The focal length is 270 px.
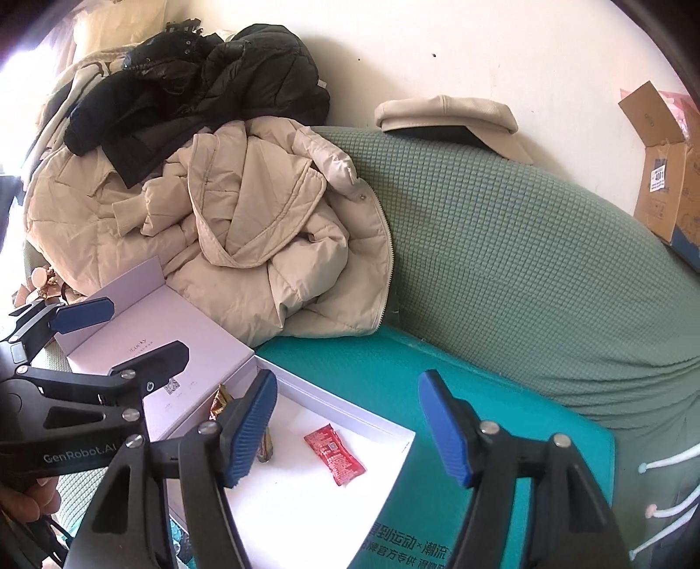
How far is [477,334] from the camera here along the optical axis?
0.406 metres

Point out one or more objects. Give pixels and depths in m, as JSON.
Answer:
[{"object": "red sachet", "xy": [335, 454], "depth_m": 0.279}]

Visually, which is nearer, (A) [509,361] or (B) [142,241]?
(B) [142,241]

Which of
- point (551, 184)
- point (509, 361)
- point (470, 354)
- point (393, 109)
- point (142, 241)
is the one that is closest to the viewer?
point (551, 184)

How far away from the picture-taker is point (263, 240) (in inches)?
15.69

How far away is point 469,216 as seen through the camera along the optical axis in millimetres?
336

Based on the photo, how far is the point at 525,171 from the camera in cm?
26.4

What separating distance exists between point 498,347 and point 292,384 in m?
0.327

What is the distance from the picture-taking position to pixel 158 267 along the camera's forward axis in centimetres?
36.4

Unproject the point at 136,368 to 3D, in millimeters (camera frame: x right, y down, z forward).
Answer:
(-95, 30, 92)

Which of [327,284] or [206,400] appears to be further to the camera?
[327,284]

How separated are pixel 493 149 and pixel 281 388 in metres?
0.431

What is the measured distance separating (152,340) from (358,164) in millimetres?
415

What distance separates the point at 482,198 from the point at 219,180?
38.9 centimetres

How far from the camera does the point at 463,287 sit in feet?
1.272

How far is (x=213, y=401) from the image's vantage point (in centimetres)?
27.6

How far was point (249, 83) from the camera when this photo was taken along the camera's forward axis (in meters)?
0.378

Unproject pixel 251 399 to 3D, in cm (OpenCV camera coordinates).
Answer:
(-3.5, 3.6, 9.0)
